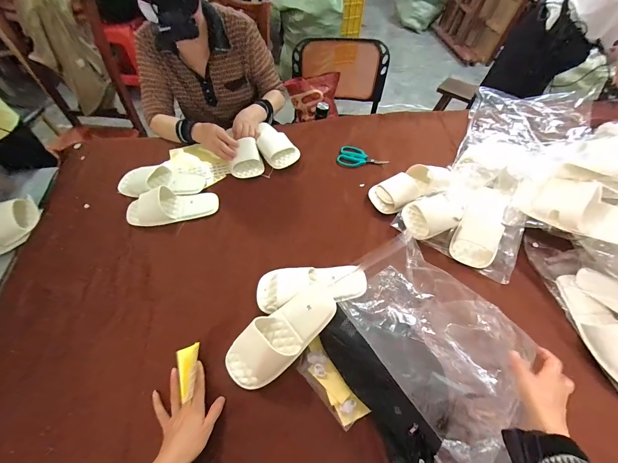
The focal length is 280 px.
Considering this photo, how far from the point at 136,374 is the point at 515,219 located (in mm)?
1038

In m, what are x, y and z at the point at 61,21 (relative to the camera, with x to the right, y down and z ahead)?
(-0.960, -0.813, 1.067)

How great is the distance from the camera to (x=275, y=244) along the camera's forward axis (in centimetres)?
74.9

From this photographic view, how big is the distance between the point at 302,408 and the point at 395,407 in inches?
6.52

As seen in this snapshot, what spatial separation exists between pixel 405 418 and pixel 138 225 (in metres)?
0.719

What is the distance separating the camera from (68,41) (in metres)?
1.131

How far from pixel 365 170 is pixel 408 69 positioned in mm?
2089

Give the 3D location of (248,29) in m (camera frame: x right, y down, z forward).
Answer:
(-0.188, -0.627, 0.856)

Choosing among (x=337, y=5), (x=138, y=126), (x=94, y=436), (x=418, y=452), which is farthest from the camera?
(x=337, y=5)

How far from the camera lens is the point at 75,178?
82.7 cm

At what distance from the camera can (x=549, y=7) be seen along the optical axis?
1044 millimetres

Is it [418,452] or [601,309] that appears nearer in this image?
[418,452]

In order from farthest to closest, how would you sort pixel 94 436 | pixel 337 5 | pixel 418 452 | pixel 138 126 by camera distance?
pixel 337 5, pixel 138 126, pixel 94 436, pixel 418 452

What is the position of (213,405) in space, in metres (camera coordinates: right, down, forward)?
(-0.167, 0.304, 0.481)

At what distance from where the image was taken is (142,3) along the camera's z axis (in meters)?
0.647

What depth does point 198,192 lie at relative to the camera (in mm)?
738

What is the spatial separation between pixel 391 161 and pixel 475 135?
0.973 feet

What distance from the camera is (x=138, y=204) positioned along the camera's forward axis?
2.306 ft

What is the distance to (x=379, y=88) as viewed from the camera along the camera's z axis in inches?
54.22

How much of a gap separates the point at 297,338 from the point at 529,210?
62.9 cm

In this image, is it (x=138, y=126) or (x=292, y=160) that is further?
(x=138, y=126)

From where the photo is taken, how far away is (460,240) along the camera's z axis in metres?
0.674

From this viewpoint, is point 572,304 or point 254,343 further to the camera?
point 572,304
